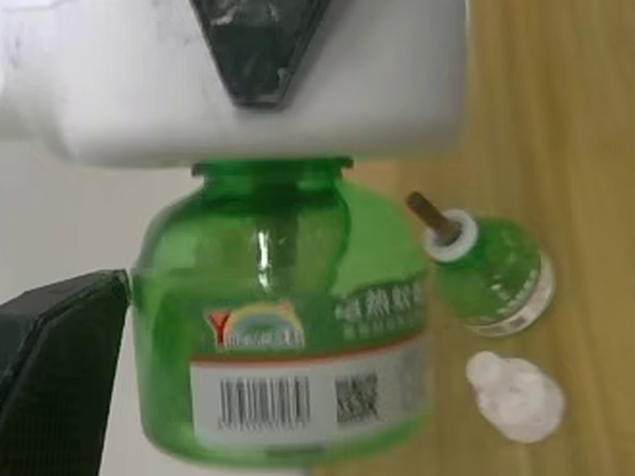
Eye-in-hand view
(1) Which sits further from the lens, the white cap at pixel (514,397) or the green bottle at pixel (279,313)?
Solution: the white cap
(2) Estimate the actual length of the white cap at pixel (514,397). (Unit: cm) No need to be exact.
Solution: about 4 centimetres
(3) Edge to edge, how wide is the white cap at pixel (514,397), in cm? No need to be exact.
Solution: about 3 centimetres
